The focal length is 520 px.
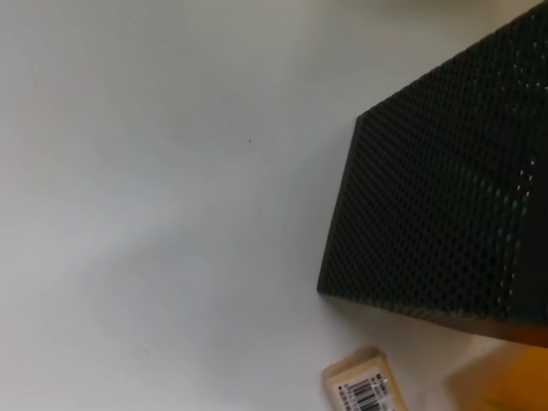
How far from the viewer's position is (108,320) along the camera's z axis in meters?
0.171

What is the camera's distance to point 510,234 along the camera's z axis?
11.3cm

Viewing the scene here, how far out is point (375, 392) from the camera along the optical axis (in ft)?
0.640

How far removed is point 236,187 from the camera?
0.190m

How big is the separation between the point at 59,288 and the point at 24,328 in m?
0.016

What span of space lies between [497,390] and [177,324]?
129 millimetres

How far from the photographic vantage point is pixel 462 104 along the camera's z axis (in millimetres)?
141

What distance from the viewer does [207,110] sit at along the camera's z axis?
0.190m

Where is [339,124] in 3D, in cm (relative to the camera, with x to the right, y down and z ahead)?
(2.4, -3.3, 20.5)

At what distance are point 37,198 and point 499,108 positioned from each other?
140mm

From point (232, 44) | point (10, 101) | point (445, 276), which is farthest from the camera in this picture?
point (232, 44)

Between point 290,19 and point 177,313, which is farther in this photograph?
point 290,19

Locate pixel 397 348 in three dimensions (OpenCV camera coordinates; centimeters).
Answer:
(4.6, 5.5, 20.2)

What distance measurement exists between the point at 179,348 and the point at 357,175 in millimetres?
88

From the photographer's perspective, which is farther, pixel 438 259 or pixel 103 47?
pixel 103 47

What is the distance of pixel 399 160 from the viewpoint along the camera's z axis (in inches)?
6.47

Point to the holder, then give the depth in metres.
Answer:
[437,215], 0.137 metres

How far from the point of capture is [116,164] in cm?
17.8
